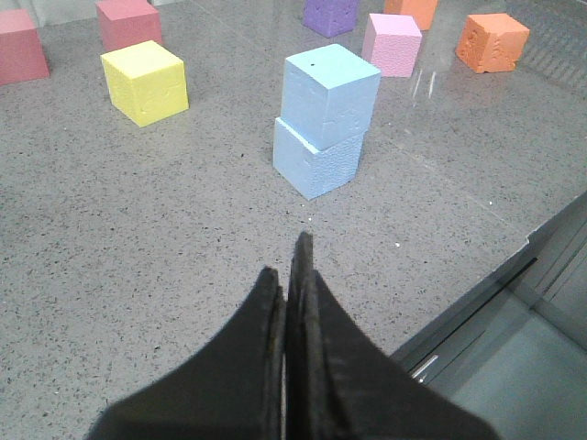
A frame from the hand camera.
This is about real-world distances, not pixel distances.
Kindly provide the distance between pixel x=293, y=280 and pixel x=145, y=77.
Approximately 399 mm.
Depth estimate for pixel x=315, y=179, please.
Approximately 410 mm.
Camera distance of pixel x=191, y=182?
Approximately 432 mm.
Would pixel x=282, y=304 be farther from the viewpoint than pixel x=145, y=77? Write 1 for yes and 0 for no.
0
